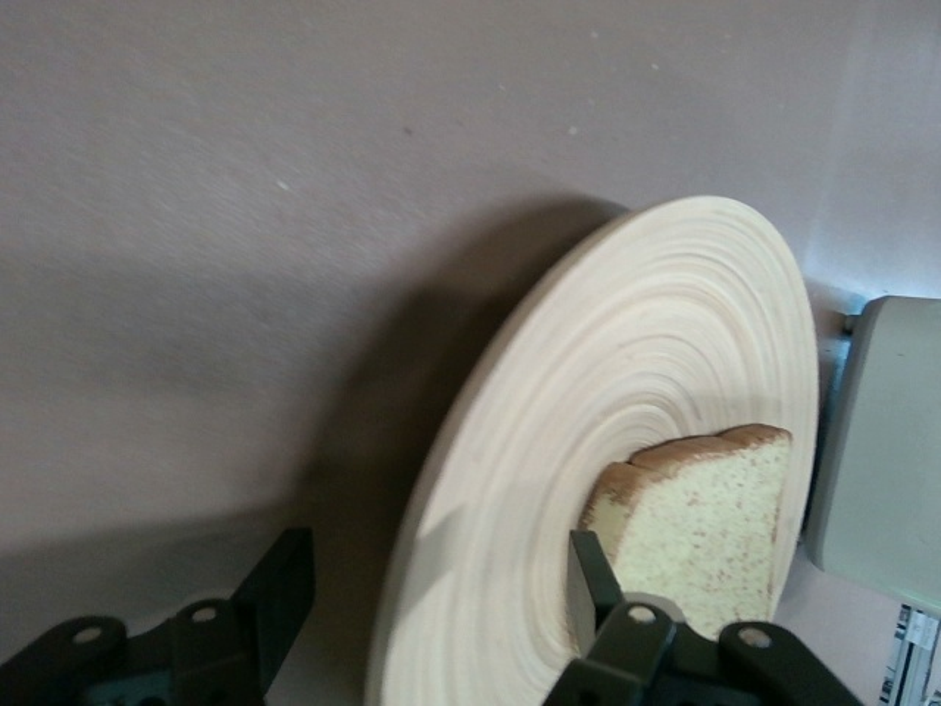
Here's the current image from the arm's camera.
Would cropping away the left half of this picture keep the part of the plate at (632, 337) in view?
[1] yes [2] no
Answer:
1
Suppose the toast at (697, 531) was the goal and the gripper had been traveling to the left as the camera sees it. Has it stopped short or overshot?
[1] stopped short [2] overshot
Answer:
2
